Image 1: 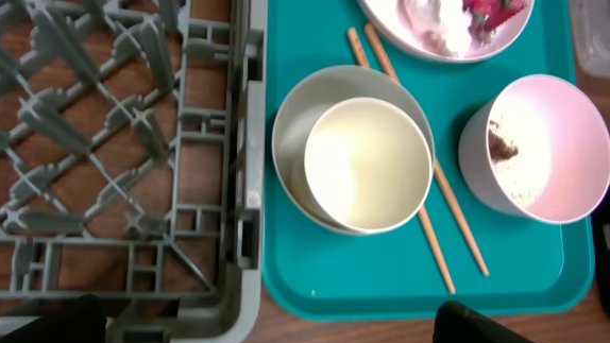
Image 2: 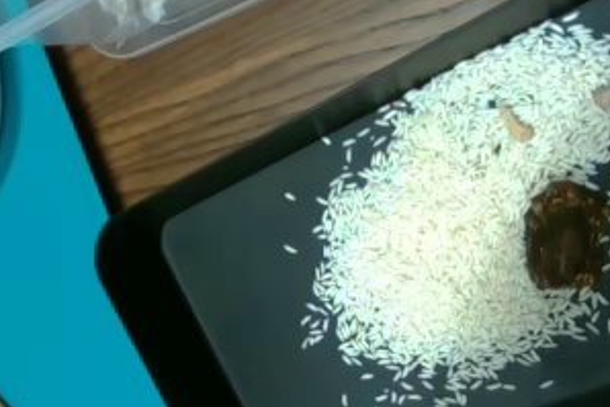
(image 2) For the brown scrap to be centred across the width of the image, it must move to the left.
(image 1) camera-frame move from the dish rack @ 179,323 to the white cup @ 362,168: 10.1 cm to the right, 8.3 cm up and 1.5 cm forward
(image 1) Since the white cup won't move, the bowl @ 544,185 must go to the left in the image to meet it.
